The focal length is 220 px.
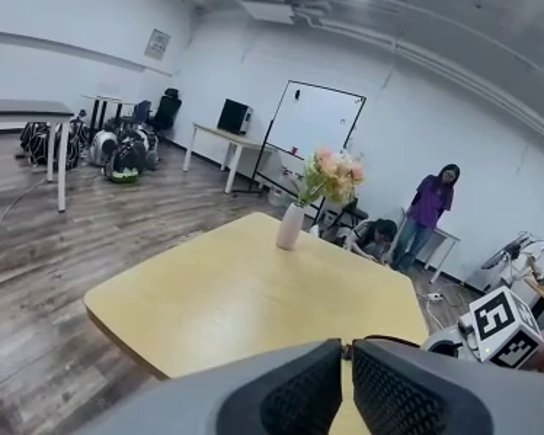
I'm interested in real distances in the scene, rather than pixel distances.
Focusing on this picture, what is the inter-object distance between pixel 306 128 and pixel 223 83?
275.2cm

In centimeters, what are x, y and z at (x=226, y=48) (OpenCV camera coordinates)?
(-119.2, -357.5, 430.2)

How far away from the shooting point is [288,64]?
3.690m

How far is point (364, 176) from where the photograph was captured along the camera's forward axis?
53.1cm

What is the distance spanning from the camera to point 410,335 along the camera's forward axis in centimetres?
38.5

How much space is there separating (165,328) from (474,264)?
3981 mm

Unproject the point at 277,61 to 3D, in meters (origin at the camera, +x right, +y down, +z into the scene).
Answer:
(-0.069, -2.920, 3.792)

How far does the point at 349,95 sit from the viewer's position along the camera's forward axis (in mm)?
2271

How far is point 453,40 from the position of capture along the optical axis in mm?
1875

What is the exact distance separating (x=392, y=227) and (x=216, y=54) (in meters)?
5.116

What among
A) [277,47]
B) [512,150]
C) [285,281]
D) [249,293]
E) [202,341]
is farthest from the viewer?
[277,47]

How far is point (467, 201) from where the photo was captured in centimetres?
245.3

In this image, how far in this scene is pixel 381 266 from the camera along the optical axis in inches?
27.26

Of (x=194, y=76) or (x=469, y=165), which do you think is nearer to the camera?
(x=469, y=165)

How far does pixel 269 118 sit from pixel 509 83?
3.948 metres

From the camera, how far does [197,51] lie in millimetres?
4683

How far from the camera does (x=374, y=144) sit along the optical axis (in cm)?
313.8

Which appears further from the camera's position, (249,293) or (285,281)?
(285,281)

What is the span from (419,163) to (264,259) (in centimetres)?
331.3

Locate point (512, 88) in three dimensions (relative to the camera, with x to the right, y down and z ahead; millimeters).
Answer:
(3112, -1987, 1607)

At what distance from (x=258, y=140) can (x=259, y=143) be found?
14.67 inches

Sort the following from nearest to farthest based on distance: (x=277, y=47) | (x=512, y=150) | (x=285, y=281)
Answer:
(x=285, y=281) < (x=512, y=150) < (x=277, y=47)

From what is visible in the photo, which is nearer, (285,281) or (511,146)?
(285,281)
